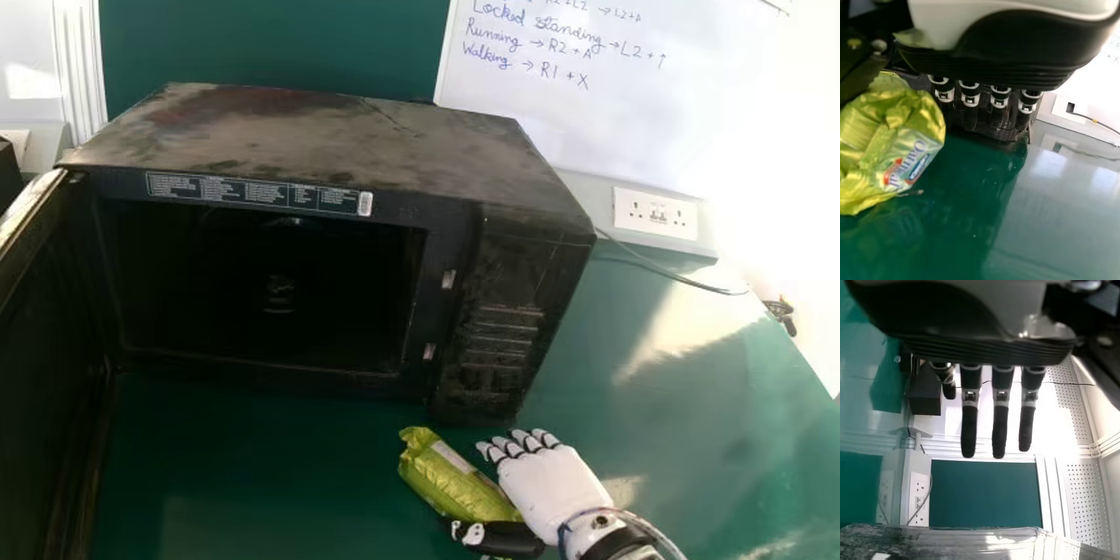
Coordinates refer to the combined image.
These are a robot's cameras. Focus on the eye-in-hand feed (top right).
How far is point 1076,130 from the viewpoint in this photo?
635 mm

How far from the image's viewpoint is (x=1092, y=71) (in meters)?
0.628

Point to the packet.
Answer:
[883, 146]

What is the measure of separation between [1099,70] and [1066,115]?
195 millimetres

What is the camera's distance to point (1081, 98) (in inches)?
25.84

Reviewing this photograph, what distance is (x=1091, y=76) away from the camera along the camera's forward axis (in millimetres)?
632

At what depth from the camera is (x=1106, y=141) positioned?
59.7cm

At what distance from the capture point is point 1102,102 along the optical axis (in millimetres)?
626

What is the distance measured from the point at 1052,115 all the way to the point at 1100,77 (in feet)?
0.693

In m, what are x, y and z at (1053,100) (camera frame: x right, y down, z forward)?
(0.246, -0.132, 0.683)

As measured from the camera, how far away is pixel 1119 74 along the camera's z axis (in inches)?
23.05

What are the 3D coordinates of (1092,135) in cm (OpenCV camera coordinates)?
(35.3, -1.2, 61.7)

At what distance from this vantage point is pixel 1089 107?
2.100ft
